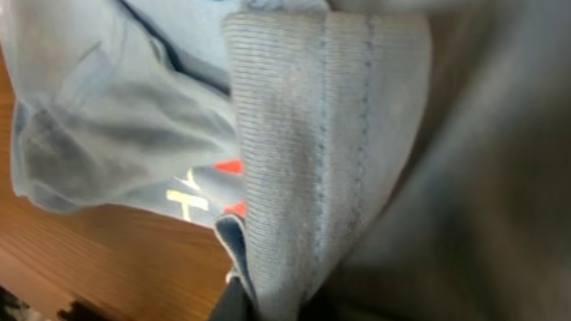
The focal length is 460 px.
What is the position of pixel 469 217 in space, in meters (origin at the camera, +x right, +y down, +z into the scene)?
(0.064, 0.020, 0.161)

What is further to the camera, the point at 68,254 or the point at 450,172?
the point at 68,254

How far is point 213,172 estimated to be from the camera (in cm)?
22.6

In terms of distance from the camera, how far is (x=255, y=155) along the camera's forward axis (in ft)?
0.28

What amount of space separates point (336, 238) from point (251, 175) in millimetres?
21

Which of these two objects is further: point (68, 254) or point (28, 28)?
point (68, 254)

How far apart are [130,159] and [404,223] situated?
153 millimetres

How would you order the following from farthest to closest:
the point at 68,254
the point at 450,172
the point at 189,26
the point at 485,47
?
1. the point at 68,254
2. the point at 189,26
3. the point at 450,172
4. the point at 485,47

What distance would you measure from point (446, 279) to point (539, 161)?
5.8 cm

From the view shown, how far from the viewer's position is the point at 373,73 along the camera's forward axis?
0.09 meters

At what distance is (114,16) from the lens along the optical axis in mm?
203

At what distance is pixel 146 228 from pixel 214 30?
16.2 cm

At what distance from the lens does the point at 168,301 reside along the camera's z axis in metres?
0.31

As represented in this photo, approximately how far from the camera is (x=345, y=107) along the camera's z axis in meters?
0.09

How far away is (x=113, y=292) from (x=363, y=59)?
13.13 inches

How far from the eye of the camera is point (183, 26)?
0.19 metres

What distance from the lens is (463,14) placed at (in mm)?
136

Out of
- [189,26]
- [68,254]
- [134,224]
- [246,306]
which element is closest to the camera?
[246,306]

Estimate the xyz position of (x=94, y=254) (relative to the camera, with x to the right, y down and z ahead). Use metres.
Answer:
(-0.148, 0.072, 0.355)

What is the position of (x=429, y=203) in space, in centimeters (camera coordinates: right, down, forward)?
(5.2, 1.5, 16.7)

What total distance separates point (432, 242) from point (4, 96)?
0.34 meters

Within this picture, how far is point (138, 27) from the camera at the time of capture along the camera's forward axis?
198 millimetres
